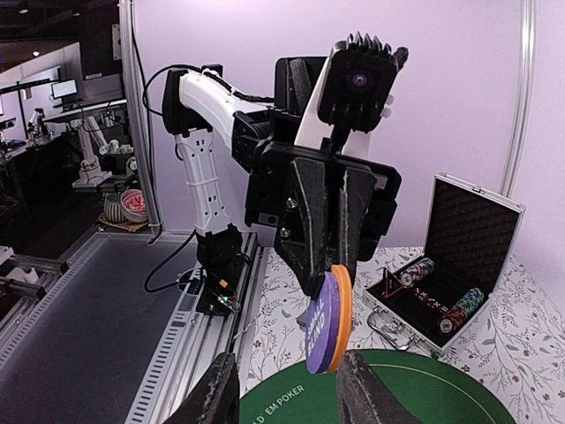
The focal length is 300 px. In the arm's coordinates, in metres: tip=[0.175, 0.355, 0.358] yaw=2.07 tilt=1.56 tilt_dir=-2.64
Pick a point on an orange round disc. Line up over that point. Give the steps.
Orange round disc: at (340, 271)
Spot straight below the gripper: below the picture
Error right in the picture ≈ 0.022 m
Error up in the picture ≈ 0.035 m
Picture right, in the arm's axes = (cos(yaw), sin(yaw)) = (cos(2.07), sin(2.07)) = (-0.479, 0.878)
Picture up, in the arm's axes = (-sin(yaw), cos(yaw)) = (-0.878, -0.479)
Move = error right · picture right + error up · picture up = 0.022 · (-0.479, 0.878) + 0.035 · (-0.878, -0.479) = (-0.041, 0.003) m
Goal = tip + move = (0.175, 0.355) + (-0.041, 0.003) = (0.134, 0.358) m
Distance to move = √((-0.041)² + 0.003²) = 0.041 m
Lined up before the move (within 0.02 m)? 0.041 ≥ 0.02, so no
